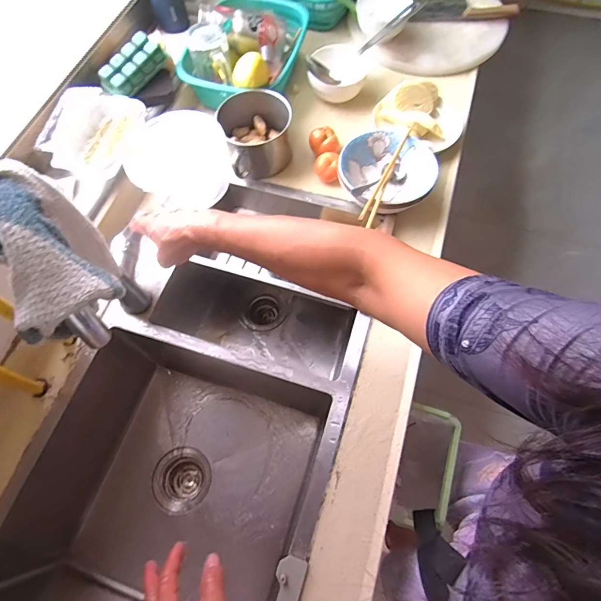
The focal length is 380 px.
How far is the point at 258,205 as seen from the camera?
0.804 meters

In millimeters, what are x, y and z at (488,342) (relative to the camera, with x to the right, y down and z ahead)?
(107, 24, 217)

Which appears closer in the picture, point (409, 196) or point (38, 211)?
point (38, 211)

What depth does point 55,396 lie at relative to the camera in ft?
1.960

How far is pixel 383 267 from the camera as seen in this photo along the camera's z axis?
302 mm

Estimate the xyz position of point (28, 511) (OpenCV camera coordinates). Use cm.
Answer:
(-43.1, 33.4, 60.8)

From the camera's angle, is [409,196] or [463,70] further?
[463,70]

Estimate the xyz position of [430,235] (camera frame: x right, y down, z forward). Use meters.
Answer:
(0.244, -0.122, 0.717)

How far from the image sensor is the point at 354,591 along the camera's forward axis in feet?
1.595

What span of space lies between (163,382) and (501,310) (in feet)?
2.414

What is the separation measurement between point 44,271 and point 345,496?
1.499 feet

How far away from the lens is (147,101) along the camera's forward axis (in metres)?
0.778

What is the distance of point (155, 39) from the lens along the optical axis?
30.30 inches

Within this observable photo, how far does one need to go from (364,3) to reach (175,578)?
3.594 feet

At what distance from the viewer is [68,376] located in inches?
23.72

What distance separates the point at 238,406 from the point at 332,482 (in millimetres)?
296

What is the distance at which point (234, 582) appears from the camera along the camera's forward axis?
0.677 m

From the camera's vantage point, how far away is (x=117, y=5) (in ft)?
2.574

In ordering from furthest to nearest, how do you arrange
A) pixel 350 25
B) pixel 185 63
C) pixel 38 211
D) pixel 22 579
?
pixel 350 25 > pixel 185 63 > pixel 22 579 > pixel 38 211

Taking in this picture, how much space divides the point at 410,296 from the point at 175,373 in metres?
0.645

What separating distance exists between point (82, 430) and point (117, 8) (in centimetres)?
83.6

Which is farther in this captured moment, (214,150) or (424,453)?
(424,453)

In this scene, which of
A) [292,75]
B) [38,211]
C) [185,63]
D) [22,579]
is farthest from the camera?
[292,75]
